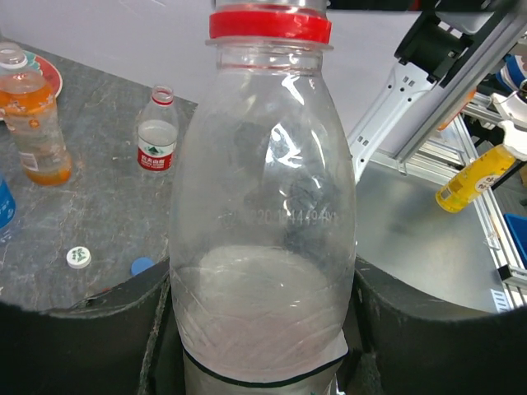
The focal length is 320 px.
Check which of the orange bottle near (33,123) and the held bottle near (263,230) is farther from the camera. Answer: The orange bottle.
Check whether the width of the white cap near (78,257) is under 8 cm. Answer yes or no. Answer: Yes.
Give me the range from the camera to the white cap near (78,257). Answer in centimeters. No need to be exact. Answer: 45 cm.
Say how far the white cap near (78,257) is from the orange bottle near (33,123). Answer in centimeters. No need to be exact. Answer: 19 cm.
